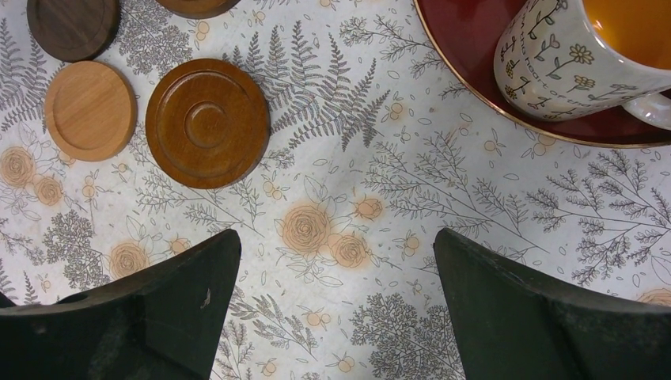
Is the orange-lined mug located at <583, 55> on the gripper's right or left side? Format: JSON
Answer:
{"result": "right"}
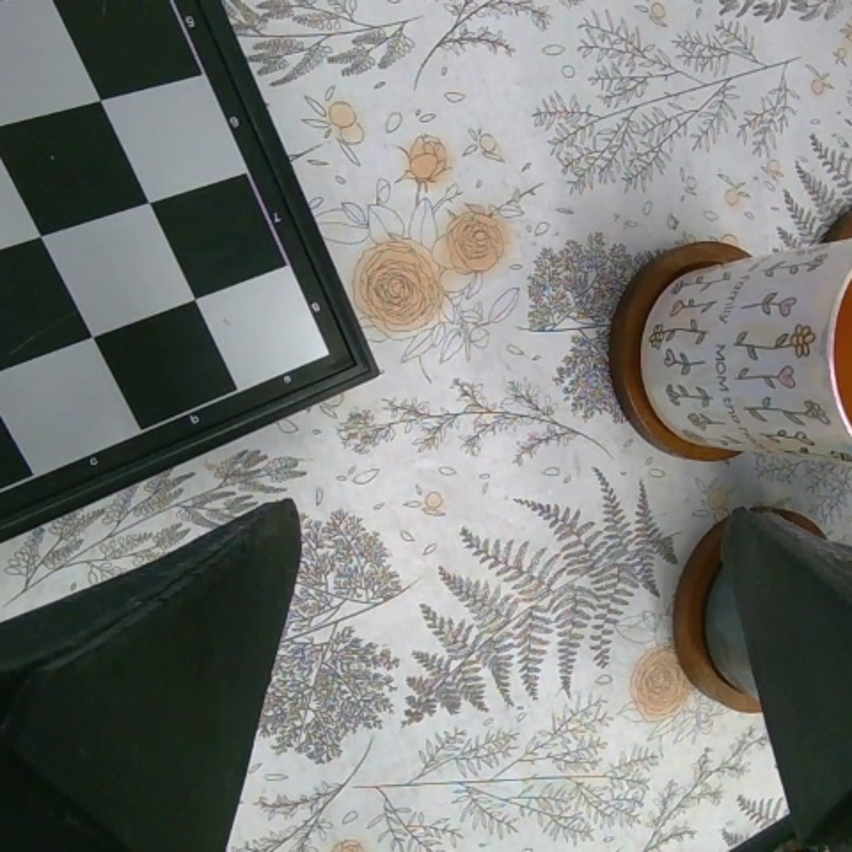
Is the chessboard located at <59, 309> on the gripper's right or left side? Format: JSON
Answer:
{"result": "left"}
